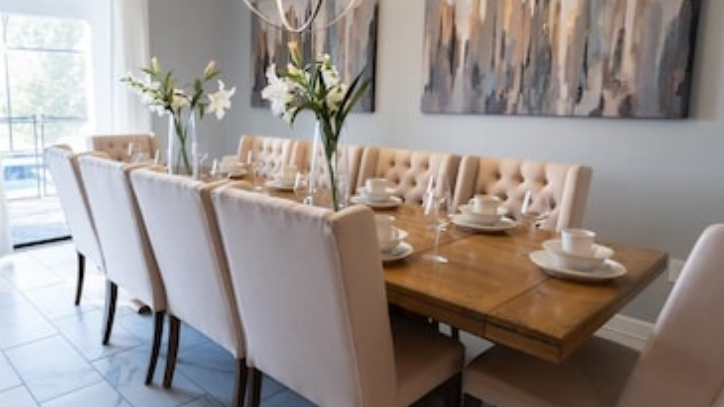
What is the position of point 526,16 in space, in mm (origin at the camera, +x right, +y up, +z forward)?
(886, 1057, 3038)

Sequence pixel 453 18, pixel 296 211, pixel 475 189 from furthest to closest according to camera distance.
pixel 453 18, pixel 475 189, pixel 296 211

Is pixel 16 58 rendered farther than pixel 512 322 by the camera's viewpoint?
Yes

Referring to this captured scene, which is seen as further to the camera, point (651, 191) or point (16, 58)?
point (16, 58)

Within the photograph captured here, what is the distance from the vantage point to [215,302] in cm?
175

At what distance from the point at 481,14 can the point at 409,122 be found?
0.83 m

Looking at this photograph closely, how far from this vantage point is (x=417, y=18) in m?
3.52

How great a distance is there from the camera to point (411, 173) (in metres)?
2.82

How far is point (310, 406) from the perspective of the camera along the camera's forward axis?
215 cm

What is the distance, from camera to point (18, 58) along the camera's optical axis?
12.8ft

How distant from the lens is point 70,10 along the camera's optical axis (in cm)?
385

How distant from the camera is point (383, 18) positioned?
146 inches

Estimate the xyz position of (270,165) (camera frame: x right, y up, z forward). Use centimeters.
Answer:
(-64, 26, 337)

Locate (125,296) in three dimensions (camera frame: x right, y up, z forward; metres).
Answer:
(-1.48, -0.58, 2.99)

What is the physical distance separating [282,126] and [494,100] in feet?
6.48

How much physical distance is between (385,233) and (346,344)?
1.58 feet

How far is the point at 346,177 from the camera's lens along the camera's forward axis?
1928 mm

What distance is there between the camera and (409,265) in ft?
5.50

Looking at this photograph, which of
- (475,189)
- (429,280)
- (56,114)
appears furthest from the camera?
(56,114)

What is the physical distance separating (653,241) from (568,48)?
1.08m

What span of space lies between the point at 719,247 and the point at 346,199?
1.09m

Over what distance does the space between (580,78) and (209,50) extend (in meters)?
3.28

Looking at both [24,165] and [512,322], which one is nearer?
[512,322]
